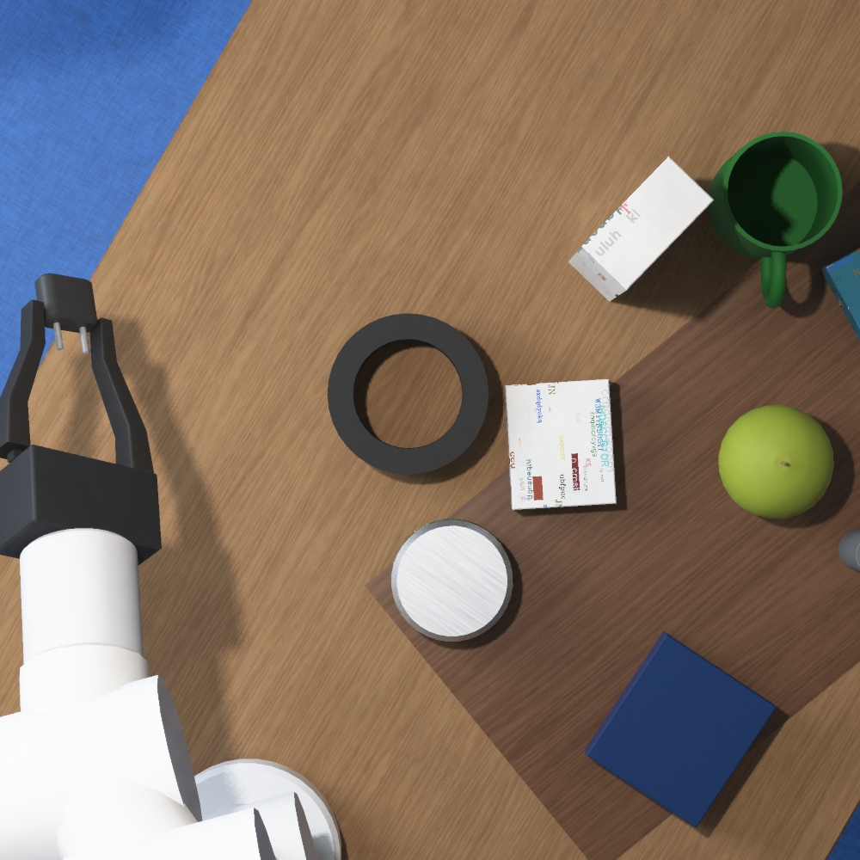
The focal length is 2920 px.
<question>What gripper opening do I need for the box at pixel (679, 729)? Use metres. Tell me briefly.</question>
<answer>Something like 0.09 m.</answer>
<question>How wide does the can at pixel (451, 580) measure? Use metres. Tell me briefly.</question>
<answer>0.08 m, roughly.</answer>
<question>Let's figure out how wide the roll of tape at pixel (383, 338) is. Use metres. Tell me briefly.</question>
<answer>Around 0.11 m, I'd say.</answer>
<question>Please determine how far apart the box at pixel (679, 729) and the roll of tape at pixel (383, 338) are. Use metres. Tell me briefly.</question>
<answer>Somewhere around 0.34 m.</answer>
